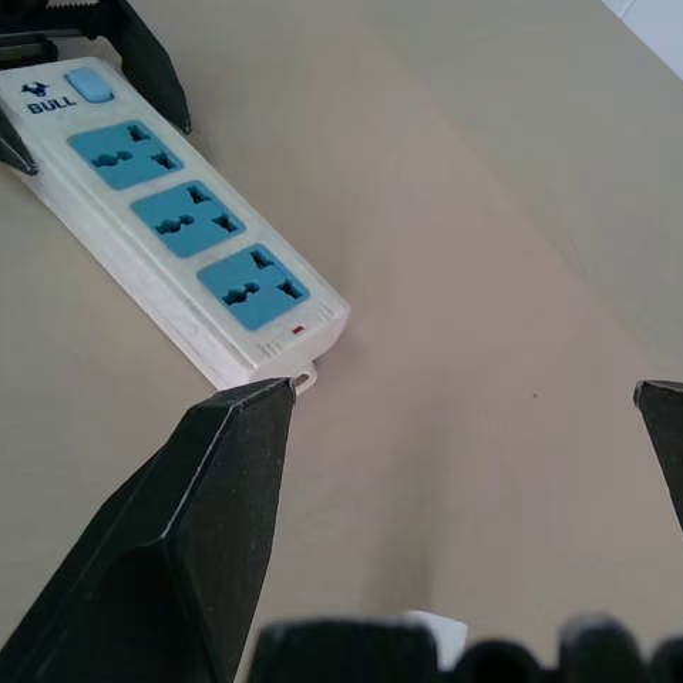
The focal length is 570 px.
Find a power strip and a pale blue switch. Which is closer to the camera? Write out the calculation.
Power strip: pixel (242, 305), depth ≈ 21.4 cm
Pale blue switch: pixel (84, 78), depth ≈ 24.1 cm
Compare the depths: 21.4 < 24.1
Closer to the camera: power strip
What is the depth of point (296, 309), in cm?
22.3
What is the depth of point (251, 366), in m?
0.205
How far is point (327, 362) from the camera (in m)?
0.257
